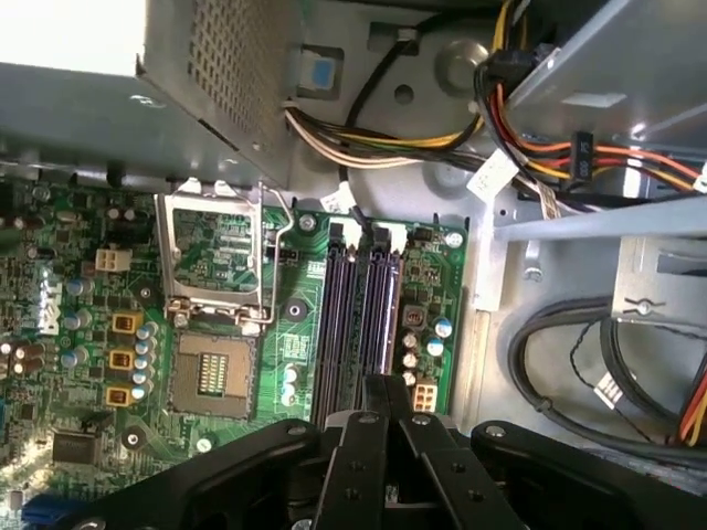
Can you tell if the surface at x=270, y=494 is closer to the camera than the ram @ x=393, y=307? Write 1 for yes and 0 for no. 1
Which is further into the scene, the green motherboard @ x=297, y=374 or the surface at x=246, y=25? The green motherboard @ x=297, y=374 is further.
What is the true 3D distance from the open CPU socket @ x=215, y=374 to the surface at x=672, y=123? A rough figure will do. 23 cm
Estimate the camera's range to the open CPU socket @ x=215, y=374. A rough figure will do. 22 cm from the camera.
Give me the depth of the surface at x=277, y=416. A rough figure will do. Its depth is about 22 cm.
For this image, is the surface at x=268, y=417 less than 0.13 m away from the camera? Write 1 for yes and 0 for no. 0
